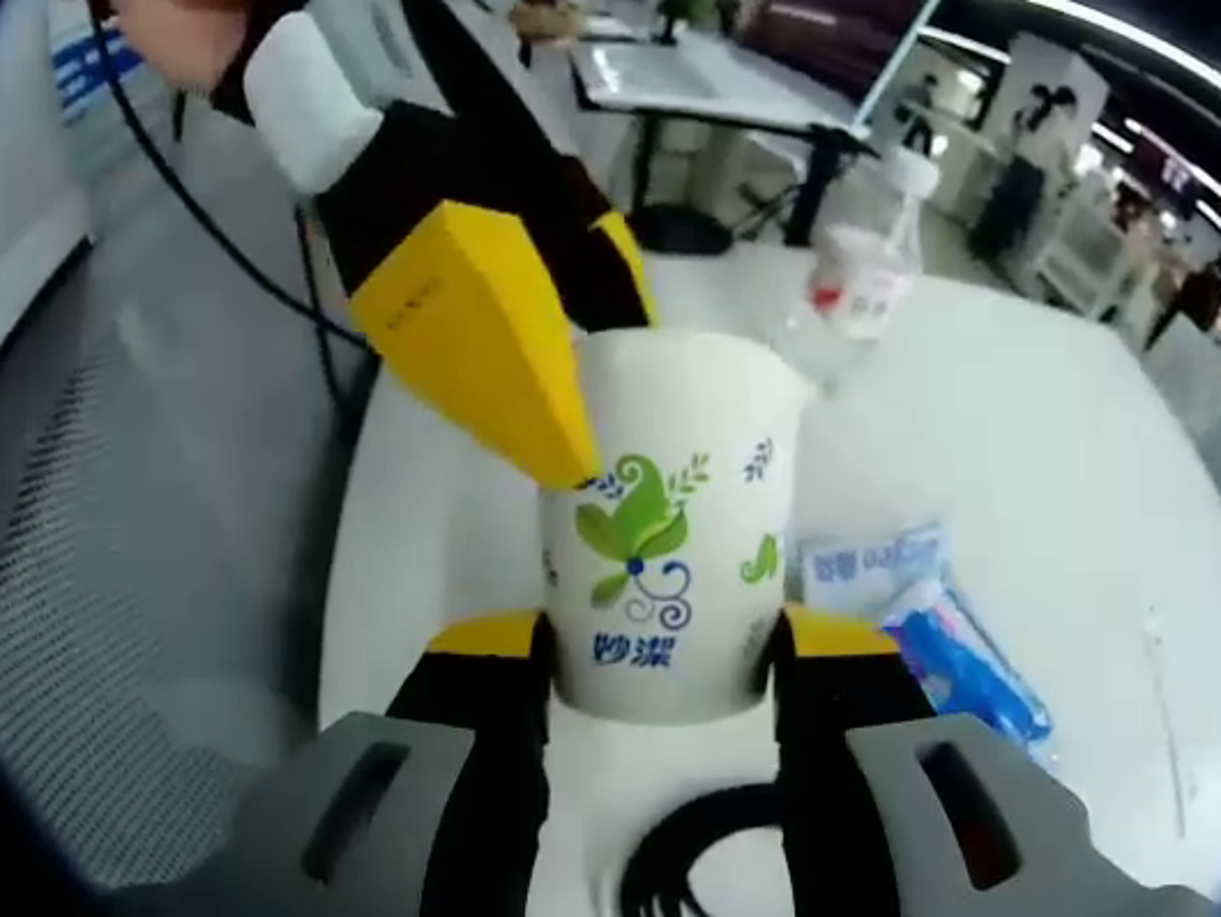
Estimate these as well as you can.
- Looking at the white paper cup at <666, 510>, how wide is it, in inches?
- 2.1 inches
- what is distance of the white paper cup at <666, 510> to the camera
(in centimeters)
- 9.0 centimeters
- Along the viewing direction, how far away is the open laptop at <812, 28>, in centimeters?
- 42.0 centimeters
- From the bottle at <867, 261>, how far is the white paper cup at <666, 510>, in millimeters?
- 222 millimeters
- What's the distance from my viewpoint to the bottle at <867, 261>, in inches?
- 9.9 inches
